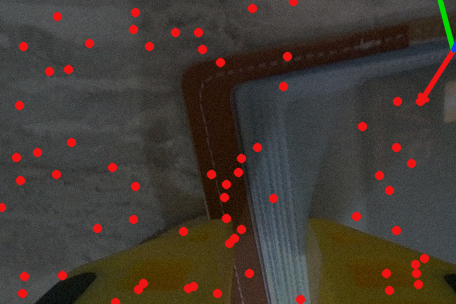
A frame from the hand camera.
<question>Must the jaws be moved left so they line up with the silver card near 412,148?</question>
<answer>No</answer>
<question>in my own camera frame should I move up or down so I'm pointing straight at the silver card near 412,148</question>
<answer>up</answer>
